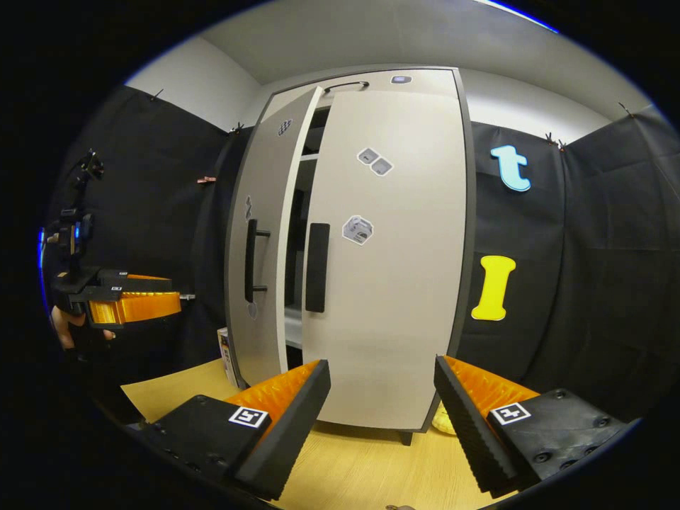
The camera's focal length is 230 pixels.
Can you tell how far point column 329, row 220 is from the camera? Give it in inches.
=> 14.2 in.
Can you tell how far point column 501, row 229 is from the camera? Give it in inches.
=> 30.0 in.
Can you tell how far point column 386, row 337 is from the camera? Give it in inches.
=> 13.6 in.
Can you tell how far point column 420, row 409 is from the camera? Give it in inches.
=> 13.1 in.
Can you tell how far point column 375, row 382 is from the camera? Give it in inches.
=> 13.8 in.
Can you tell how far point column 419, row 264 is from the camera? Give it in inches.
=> 13.0 in.
